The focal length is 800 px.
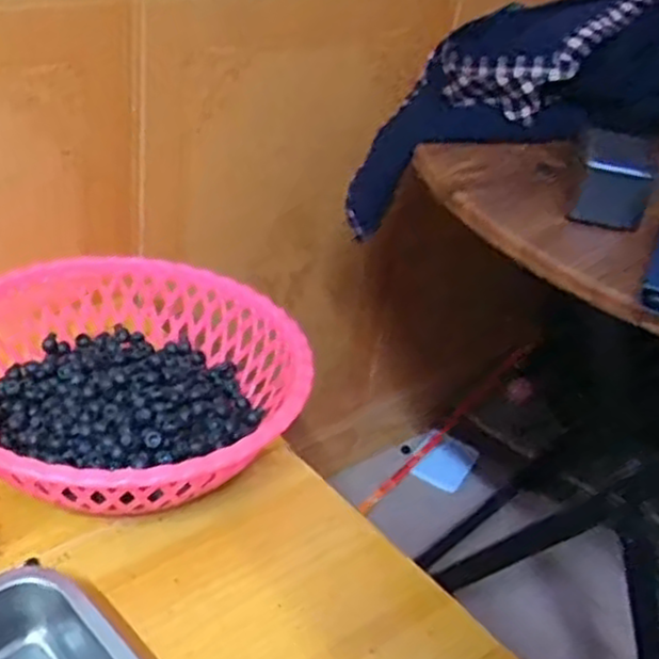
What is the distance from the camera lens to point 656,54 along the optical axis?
800mm

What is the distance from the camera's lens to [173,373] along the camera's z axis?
69.8 cm

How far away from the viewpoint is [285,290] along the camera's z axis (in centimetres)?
108.7

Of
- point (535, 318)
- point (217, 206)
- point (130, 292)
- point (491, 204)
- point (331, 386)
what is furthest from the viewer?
point (535, 318)

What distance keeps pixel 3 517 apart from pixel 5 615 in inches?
4.32

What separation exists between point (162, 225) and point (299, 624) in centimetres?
48.4

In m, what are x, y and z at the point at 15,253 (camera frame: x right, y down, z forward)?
(-0.309, -0.075, 0.763)

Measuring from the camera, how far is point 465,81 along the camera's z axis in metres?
0.80

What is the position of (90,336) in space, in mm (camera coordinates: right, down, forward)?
(-230, 7, 747)

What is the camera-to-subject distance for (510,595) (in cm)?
127.3

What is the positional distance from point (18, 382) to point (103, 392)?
0.08 metres

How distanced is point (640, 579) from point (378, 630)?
43.5 centimetres

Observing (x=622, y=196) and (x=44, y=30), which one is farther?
(x=44, y=30)

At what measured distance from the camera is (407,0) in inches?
37.72

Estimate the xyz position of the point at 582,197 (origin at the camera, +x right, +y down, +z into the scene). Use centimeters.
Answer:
(19.0, -9.9, 64.4)

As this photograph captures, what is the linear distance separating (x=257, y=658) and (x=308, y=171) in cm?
62.4

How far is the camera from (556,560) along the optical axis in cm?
131.9

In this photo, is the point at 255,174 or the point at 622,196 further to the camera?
the point at 255,174

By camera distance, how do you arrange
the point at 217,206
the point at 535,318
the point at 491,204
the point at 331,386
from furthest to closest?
the point at 535,318
the point at 331,386
the point at 217,206
the point at 491,204

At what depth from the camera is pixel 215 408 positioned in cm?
65.4

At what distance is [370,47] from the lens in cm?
96.5

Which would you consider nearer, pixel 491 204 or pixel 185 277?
pixel 491 204

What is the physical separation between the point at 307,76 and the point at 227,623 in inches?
24.50
